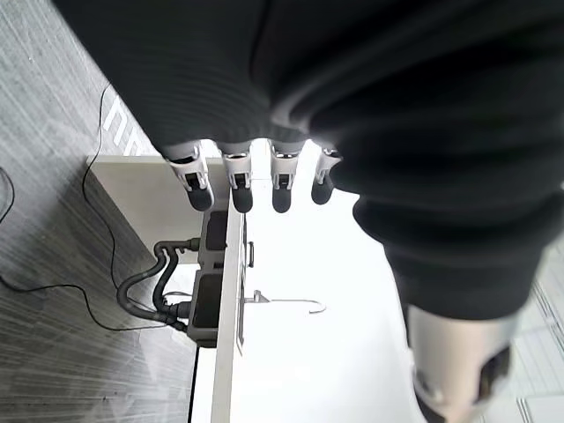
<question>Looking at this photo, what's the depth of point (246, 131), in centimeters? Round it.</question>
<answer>10 cm.</answer>
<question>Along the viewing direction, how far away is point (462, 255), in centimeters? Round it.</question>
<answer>6 cm.</answer>
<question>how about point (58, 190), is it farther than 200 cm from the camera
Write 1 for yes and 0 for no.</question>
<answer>0</answer>
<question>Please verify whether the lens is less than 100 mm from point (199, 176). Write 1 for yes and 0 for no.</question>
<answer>0</answer>
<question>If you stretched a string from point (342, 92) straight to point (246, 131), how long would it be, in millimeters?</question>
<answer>46 mm.</answer>
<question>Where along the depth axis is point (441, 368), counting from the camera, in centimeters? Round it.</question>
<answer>9 cm.</answer>
